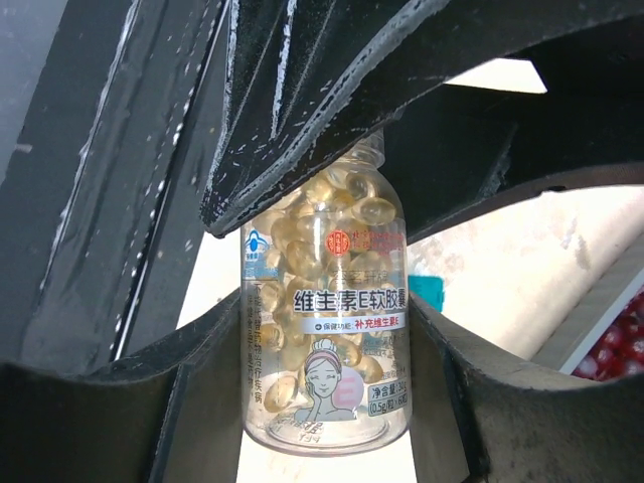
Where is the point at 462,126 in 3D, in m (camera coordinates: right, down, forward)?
(0.040, -0.037, 0.119)

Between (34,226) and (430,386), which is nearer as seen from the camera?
(430,386)

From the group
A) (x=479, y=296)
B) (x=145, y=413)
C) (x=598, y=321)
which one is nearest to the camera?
(x=145, y=413)

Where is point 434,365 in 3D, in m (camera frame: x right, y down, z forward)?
(0.024, 0.027, 0.091)

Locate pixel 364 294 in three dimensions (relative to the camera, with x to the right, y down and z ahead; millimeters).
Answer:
(9, 12, 100)

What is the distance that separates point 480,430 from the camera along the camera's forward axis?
2.53 inches

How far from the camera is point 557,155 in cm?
10.2

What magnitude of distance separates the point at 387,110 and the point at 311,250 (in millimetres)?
40

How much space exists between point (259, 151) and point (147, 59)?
0.29m

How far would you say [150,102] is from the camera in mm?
314

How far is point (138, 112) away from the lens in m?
0.31

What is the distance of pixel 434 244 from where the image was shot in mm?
342

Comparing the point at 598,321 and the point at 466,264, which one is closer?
the point at 598,321

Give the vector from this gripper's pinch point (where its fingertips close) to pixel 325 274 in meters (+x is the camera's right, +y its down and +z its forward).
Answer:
(0.000, -0.011, -0.051)

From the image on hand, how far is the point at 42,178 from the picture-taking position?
0.30m

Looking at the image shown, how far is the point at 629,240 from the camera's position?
36.6 cm

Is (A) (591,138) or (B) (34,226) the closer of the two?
(A) (591,138)

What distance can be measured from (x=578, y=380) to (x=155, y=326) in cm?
30.7

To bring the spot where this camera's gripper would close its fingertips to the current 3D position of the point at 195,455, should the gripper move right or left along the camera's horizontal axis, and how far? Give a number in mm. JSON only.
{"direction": "left", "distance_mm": 25}

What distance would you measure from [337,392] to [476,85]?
1.125 ft

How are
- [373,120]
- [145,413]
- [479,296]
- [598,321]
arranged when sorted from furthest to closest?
[479,296] > [598,321] > [373,120] > [145,413]

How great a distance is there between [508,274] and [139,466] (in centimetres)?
34.4

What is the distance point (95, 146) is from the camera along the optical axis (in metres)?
0.30

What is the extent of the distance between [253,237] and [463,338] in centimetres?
6.0

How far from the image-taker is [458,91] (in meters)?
0.12

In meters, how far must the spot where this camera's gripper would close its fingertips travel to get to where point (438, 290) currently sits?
0.17

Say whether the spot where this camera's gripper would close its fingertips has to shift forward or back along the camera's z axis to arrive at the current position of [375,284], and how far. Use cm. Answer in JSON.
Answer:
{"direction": "back", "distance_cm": 4.7}
